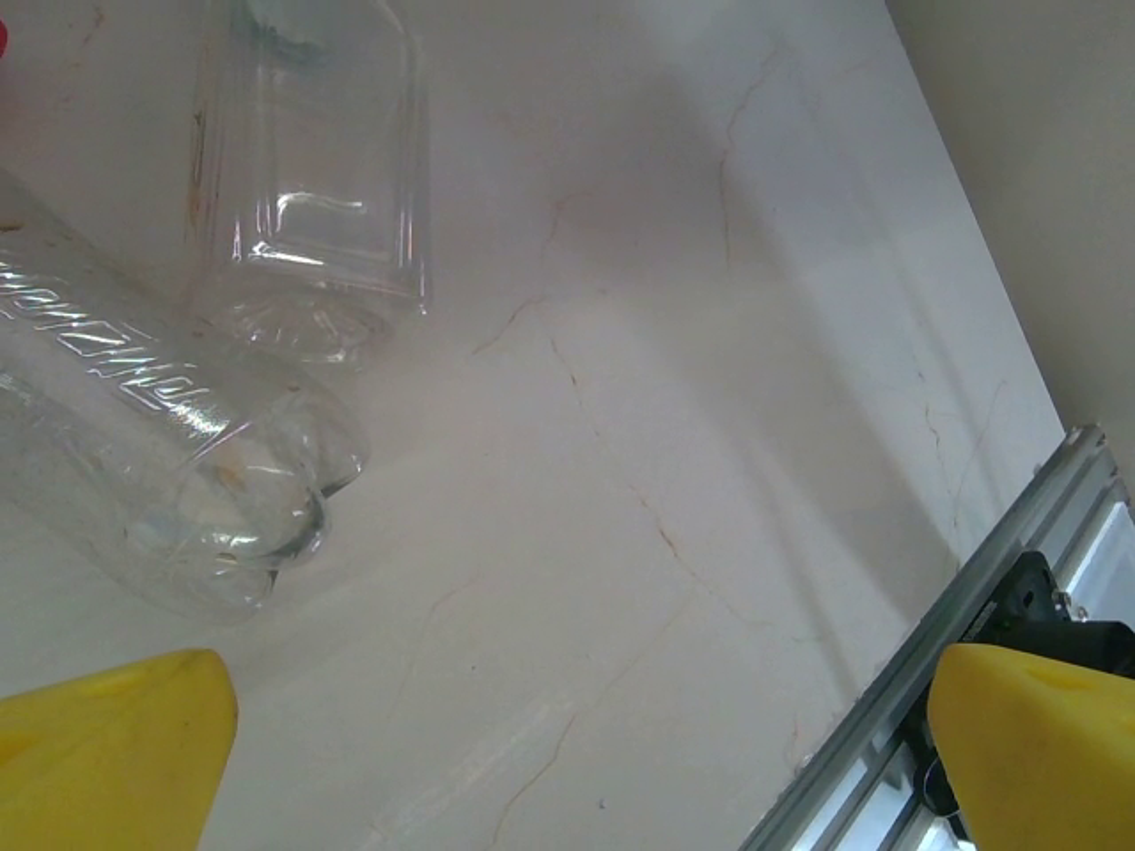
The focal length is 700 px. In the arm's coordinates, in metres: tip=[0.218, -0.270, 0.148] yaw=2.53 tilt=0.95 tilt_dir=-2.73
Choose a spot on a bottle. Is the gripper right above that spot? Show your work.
Bottle: at (164, 444)
Where the gripper would land: (305, 669)
Offset right in the image ≈ -0.047 m
Offset up in the image ≈ 0.045 m
Image right, in the arm's axes = (cos(yaw), sin(yaw)) = (cos(2.53), sin(2.53)) = (-0.819, 0.574)
Image up, in the arm's axes = (-sin(yaw), cos(yaw)) = (-0.574, -0.819)
Move = offset right × image right + offset up × image up = -0.047 × (-0.819, 0.574) + 0.045 × (-0.574, -0.819) = (0.013, -0.064) m
Target = tip + move = (0.218, -0.270) + (0.013, -0.064) = (0.231, -0.334) m
Distance to move = √(0.013² + (-0.064)²) = 0.065 m
Lined up (within 0.02 m)? 0.065 ≥ 0.02, so no
